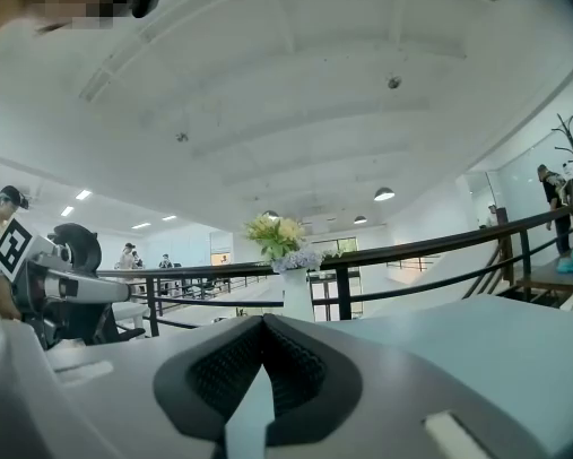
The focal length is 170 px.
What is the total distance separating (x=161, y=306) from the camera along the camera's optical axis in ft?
8.866

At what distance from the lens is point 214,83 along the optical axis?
78.55 inches

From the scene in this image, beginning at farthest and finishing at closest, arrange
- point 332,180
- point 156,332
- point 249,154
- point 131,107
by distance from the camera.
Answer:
point 332,180 → point 249,154 → point 131,107 → point 156,332

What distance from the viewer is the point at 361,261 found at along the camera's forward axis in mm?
819

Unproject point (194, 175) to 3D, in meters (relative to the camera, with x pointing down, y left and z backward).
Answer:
(-1.317, 2.175, -3.669)

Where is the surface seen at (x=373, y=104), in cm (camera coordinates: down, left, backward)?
(-241.5, -174.6, -278.9)

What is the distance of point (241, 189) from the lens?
16.511 feet

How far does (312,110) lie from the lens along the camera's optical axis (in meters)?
2.916

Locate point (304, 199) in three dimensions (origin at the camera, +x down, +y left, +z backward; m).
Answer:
(-1.068, -0.652, -6.080)

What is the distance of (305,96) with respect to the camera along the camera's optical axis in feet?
8.525

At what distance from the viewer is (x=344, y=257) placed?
82.9 cm

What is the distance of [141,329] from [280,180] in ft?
15.967

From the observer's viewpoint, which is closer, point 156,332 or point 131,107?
point 156,332

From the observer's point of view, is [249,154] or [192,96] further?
[249,154]

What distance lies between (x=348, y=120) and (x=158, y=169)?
4.017 meters

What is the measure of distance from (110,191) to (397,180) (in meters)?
7.075

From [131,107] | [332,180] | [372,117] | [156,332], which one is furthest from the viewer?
[332,180]

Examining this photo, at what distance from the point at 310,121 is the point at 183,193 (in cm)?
325.1

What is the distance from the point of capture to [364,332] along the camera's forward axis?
0.501m

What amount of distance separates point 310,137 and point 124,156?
12.267 ft

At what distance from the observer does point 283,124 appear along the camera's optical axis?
10.447 ft

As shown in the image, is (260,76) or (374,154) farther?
(374,154)

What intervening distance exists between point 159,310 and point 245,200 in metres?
4.062
